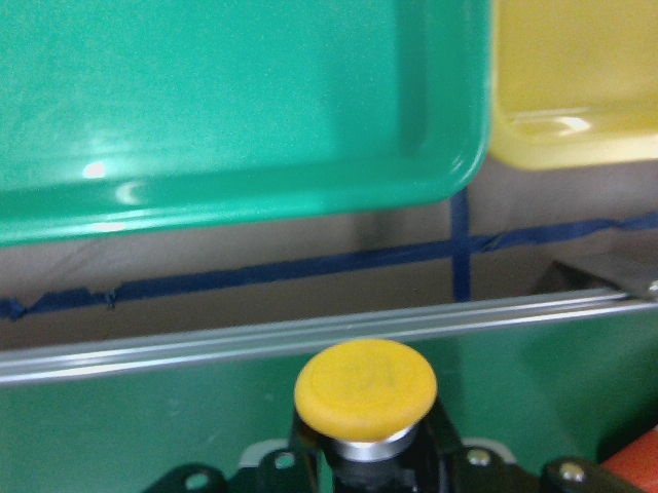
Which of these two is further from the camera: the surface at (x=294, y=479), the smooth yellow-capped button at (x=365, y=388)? the smooth yellow-capped button at (x=365, y=388)
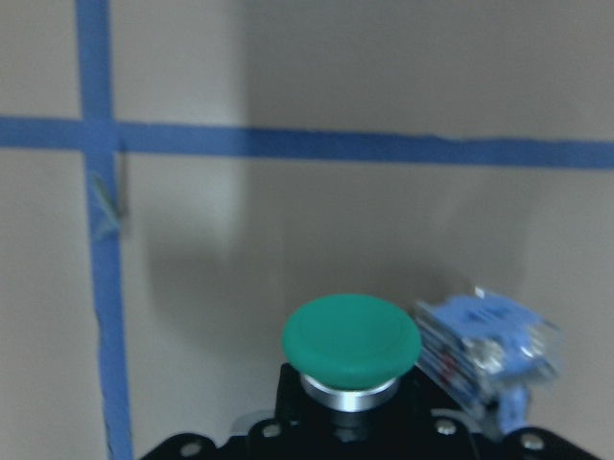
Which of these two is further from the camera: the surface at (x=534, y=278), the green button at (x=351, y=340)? the surface at (x=534, y=278)
